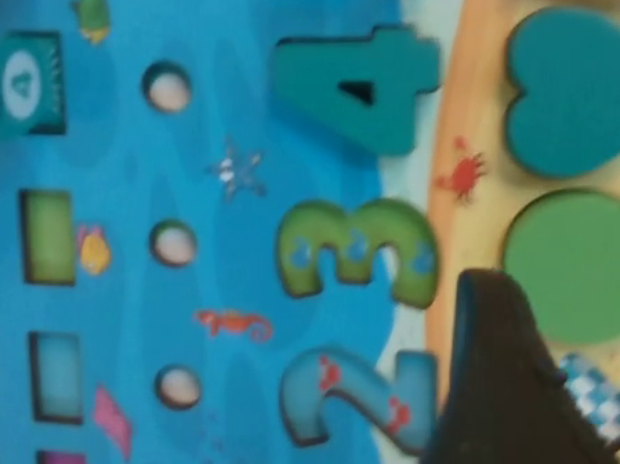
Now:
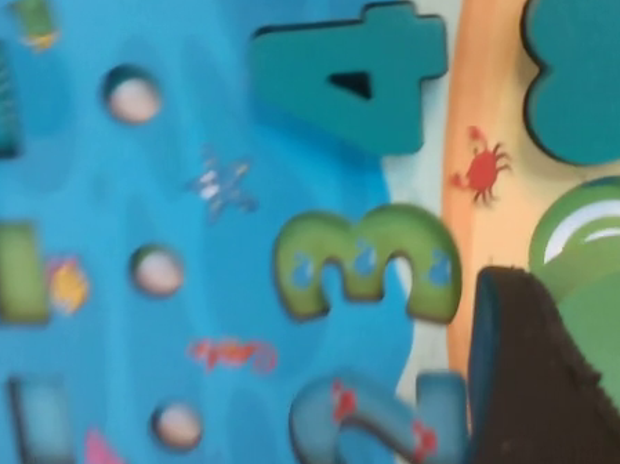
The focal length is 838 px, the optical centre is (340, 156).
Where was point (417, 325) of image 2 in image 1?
[399, 308]
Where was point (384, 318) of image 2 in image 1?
[370, 300]
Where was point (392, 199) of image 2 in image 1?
[385, 194]
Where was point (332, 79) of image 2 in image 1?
[341, 86]
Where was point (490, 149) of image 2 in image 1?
[472, 157]
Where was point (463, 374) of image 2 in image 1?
[438, 358]
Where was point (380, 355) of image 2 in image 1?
[363, 333]
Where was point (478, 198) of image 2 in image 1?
[459, 199]
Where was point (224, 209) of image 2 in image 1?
[237, 193]
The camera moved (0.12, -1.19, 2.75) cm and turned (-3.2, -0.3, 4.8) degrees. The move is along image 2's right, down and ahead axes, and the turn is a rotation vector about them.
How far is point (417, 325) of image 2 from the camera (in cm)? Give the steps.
Same point in image 1: (399, 308)
Lens distortion: small
Without the rotation = (399, 308) rotated by (3.2, 0.3, -4.8) degrees = (413, 255)
Parallax in y = 255 - 325 = -70 px
Pixels from centre = 255 - 156 = 99 px
Depth = (focal length * move down - pixels from centre * move ahead) / parallax = (838 * (-1.19) - 99 * 2.75) / (-70) = (-997.22 - 272.25) / (-70) = -1269.47 / (-70) = 18.1 cm
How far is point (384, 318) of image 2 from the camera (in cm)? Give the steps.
Same point in image 1: (370, 300)
Lens distortion: small
Without the rotation = (370, 300) rotated by (3.2, 0.3, -4.8) degrees = (384, 249)
Parallax in y = 249 - 318 = -69 px
Pixels from centre = 249 - 156 = 93 px
Depth = (focal length * move down - pixels from centre * move ahead) / parallax = (838 * (-1.19) - 93 * 2.75) / (-69) = (-997.22 - 255.75) / (-69) = -1252.97 / (-69) = 18.2 cm
